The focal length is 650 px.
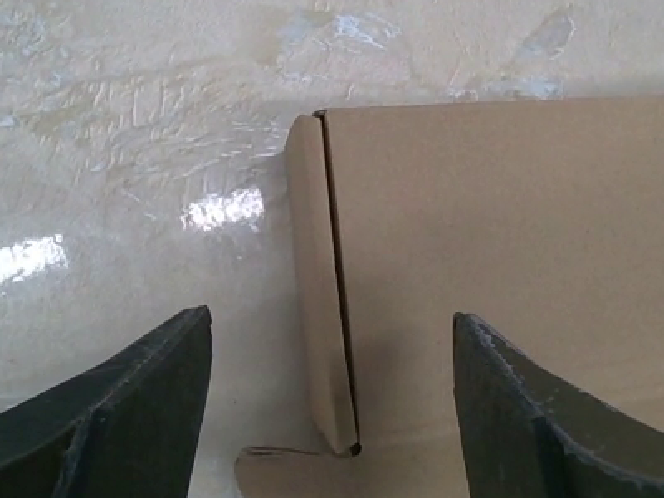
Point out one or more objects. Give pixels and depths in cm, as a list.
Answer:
- bench [73,65]: 20.9 cm

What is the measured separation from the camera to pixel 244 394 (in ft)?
0.71

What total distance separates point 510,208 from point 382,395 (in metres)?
0.06

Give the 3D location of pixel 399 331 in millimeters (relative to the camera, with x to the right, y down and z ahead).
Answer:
(18, 22, 173)

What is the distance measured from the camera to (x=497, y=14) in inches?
9.54

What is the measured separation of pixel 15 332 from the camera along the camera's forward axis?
0.20 meters

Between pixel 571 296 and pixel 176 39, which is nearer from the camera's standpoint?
pixel 571 296

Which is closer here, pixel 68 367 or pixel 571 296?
pixel 571 296

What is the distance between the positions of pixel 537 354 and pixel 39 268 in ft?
0.50

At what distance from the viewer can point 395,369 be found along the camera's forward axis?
0.17 meters

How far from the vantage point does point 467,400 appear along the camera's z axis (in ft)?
0.42

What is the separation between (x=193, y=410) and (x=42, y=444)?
0.06 m

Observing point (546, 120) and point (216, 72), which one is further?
point (216, 72)

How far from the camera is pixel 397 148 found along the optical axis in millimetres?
177

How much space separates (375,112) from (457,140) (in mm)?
25

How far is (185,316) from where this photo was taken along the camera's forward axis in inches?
5.55

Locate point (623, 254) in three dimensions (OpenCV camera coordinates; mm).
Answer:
(87, 2, 189)

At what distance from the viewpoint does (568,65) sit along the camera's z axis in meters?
0.25
